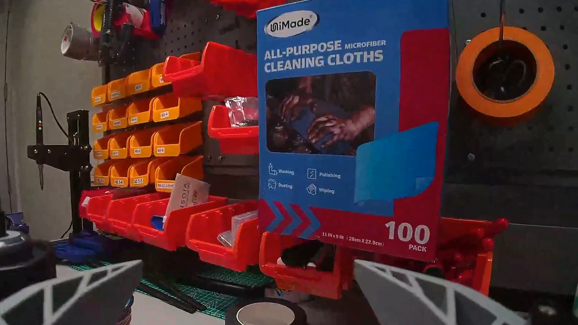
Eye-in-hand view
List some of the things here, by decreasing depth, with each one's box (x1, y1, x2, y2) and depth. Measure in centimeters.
- yellow plastic bin: [108, 105, 128, 130]; 78.9 cm
- yellow plastic bin: [129, 157, 170, 188]; 77.7 cm
- yellow plastic bin: [127, 99, 151, 126]; 76.3 cm
- yellow plastic bin: [152, 121, 203, 157]; 71.6 cm
- yellow plastic bin: [151, 93, 202, 122]; 70.3 cm
- yellow plastic bin: [154, 155, 203, 193]; 66.0 cm
- red plastic bin: [105, 192, 170, 240]; 64.2 cm
- red plastic bin: [133, 196, 226, 251]; 52.8 cm
- red plastic bin: [164, 42, 257, 99]; 50.2 cm
- red plastic bin: [186, 200, 261, 272]; 49.1 cm
- red plastic bin: [207, 106, 259, 154]; 43.3 cm
- red plastic bin: [259, 232, 354, 299]; 33.3 cm
- orange tape roll: [456, 26, 554, 125]; 30.8 cm

